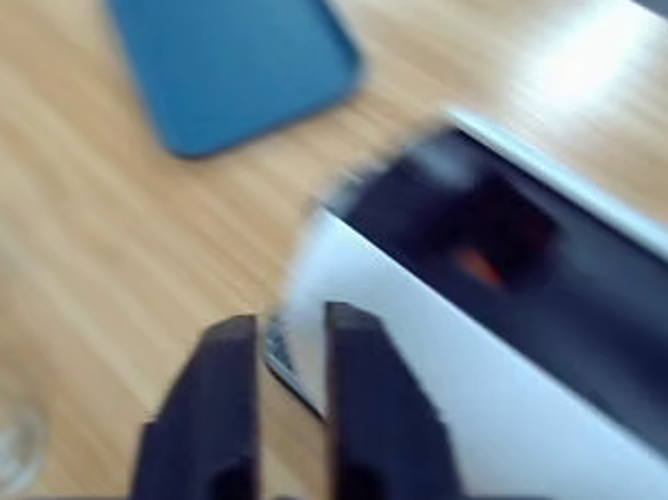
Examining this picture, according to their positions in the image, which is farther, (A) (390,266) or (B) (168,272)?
(B) (168,272)

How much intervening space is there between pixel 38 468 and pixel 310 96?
33.5 cm

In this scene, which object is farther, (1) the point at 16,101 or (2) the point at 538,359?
(1) the point at 16,101

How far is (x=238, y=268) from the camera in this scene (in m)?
0.447

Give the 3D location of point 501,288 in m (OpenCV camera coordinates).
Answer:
(0.045, 0.011, 0.178)

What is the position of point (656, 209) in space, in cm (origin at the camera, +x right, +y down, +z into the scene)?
(21.2, -2.5, 45.3)

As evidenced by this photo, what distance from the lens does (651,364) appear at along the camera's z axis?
0.528ft

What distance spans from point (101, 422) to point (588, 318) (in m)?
0.322

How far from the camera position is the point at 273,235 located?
46.0 cm

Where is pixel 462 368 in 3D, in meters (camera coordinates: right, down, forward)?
(0.035, 0.032, 0.177)

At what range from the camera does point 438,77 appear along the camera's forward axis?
0.527m

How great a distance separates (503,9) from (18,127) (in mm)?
400

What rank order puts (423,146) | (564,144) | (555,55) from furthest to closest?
(555,55)
(564,144)
(423,146)

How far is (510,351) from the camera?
0.170 metres

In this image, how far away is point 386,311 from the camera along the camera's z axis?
0.187 m

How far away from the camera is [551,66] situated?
52.5 centimetres

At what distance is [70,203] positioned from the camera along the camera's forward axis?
1.593 ft

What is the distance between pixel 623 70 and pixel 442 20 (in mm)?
142

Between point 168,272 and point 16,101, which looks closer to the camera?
point 168,272

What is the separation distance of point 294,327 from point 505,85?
0.366 metres

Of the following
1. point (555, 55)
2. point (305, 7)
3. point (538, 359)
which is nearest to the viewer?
point (538, 359)

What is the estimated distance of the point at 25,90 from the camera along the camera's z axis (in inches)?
21.60

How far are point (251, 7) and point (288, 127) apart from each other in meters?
0.134
